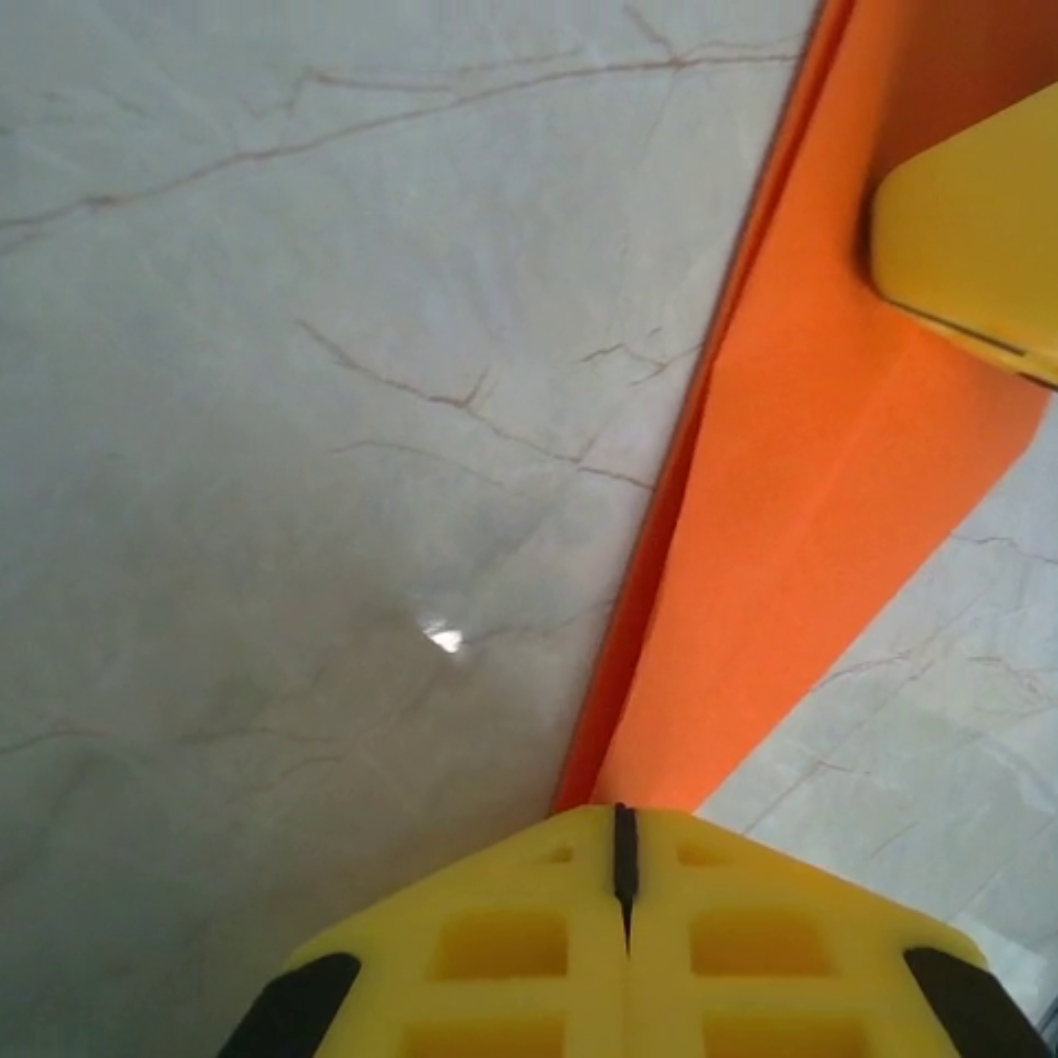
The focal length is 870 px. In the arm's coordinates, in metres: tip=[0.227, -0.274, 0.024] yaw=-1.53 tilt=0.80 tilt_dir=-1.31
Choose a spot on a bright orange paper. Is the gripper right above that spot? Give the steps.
Bright orange paper: at (840, 439)
Where the gripper would land: (571, 824)
Gap right in the picture ≈ 0.048 m
Gap up in the picture ≈ 0.038 m
Picture right, in the arm's axes = (cos(yaw), sin(yaw)) = (cos(-1.53), sin(-1.53)) = (0.041, -0.999)
Picture up, in the arm's axes = (-sin(yaw), cos(yaw)) = (0.999, 0.041)
Move = gap right × picture right + gap up × picture up = 0.048 × (0.041, -0.999) + 0.038 × (0.999, 0.041) = (0.040, -0.046) m
Goal = tip + move = (0.227, -0.274) + (0.040, -0.046) = (0.267, -0.320) m
Length of the move = √(0.040² + (-0.046)²) = 0.061 m
Lined up (within 0.02 m)? 0.061 ≥ 0.02, so no
